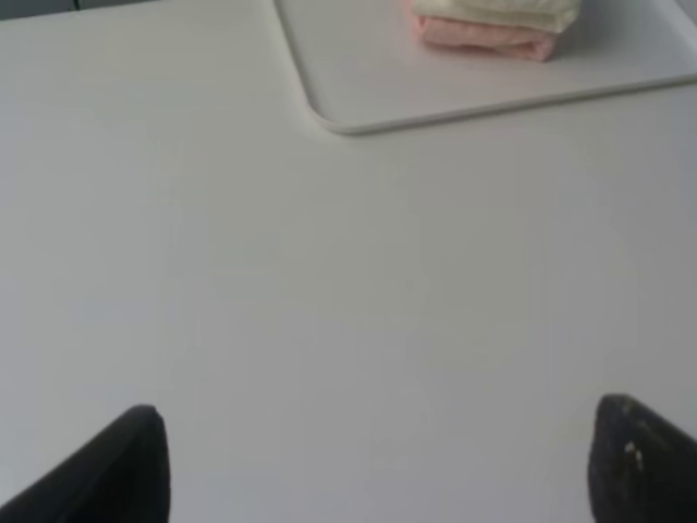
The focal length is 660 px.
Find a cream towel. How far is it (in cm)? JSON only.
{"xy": [542, 15], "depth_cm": 53.6}
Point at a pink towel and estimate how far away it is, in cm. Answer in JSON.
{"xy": [518, 43], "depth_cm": 56.6}
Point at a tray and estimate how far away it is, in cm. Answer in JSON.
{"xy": [368, 78], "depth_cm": 54.9}
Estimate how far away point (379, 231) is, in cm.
45.8
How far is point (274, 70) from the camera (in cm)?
54.7
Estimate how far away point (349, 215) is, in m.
0.46
